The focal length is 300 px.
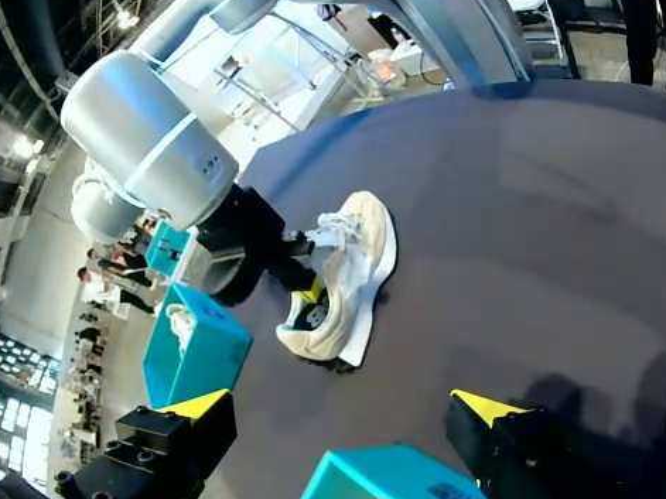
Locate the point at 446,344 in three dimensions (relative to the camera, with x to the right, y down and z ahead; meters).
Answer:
(0.139, 0.114, 0.335)

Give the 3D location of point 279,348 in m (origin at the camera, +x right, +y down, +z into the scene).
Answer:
(-0.105, 0.188, 0.547)

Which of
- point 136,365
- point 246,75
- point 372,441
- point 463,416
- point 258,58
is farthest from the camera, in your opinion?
point 136,365

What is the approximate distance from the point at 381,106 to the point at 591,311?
2.176ft

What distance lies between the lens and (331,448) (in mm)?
365

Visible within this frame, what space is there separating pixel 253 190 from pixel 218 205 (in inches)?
1.98

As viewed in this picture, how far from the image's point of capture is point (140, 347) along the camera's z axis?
4.14 metres

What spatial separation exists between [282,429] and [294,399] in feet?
0.20

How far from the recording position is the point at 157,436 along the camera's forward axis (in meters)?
0.05

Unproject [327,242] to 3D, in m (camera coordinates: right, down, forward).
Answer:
(-0.008, -0.009, 0.399)

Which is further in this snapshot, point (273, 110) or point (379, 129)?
point (273, 110)

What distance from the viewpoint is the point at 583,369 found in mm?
207

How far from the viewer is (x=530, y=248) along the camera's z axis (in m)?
0.31

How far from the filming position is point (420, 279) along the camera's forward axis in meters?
0.41

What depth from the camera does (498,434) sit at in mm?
60

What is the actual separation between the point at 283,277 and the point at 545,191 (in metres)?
0.36

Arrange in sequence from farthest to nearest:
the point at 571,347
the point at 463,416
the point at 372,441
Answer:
the point at 372,441 → the point at 571,347 → the point at 463,416

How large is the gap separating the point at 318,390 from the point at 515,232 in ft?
1.22

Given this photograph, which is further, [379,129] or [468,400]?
[379,129]

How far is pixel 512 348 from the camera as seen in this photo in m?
0.28

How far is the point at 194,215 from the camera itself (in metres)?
0.25

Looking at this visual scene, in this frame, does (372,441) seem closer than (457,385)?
No

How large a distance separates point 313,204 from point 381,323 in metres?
0.37
